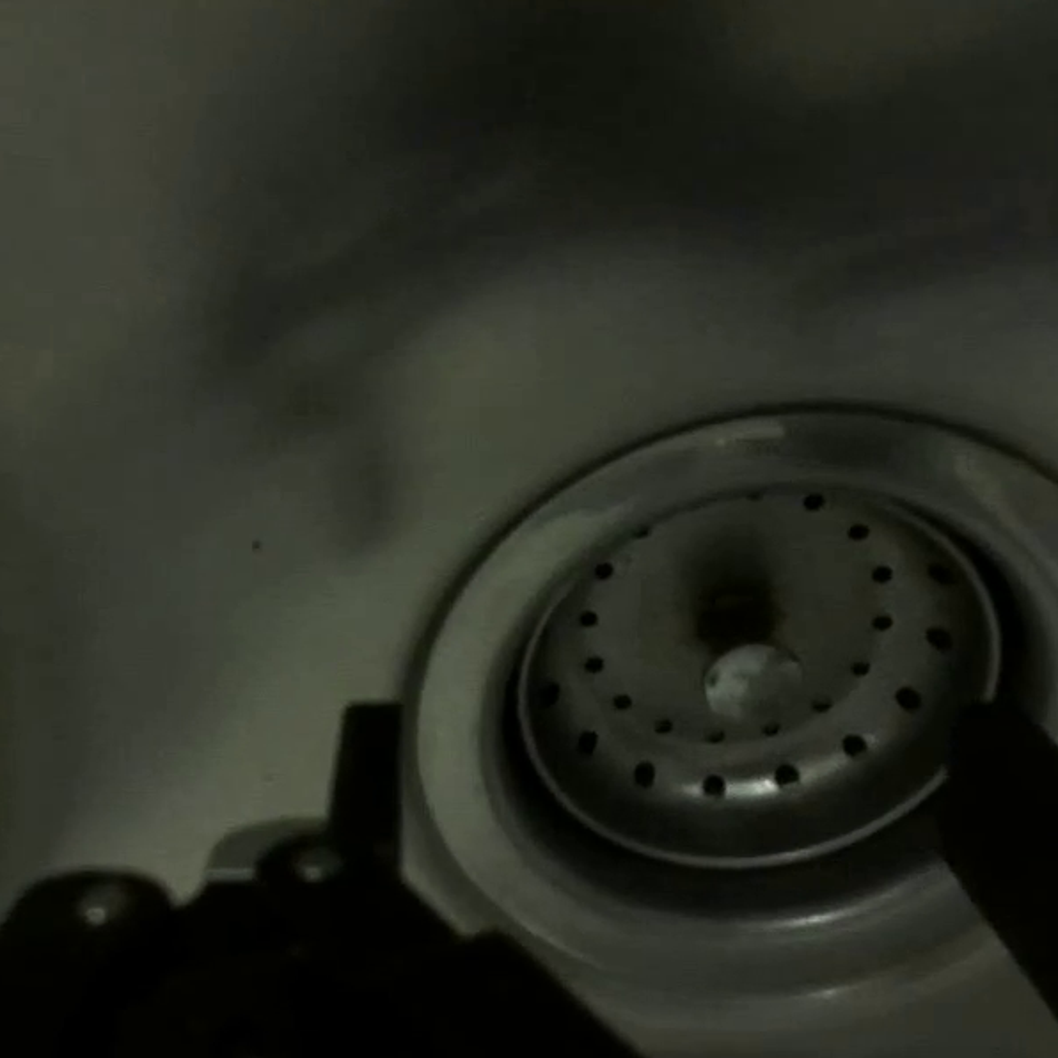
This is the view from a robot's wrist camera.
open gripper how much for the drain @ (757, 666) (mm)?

74 millimeters wide.

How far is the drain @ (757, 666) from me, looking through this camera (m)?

Maybe 0.205 meters.

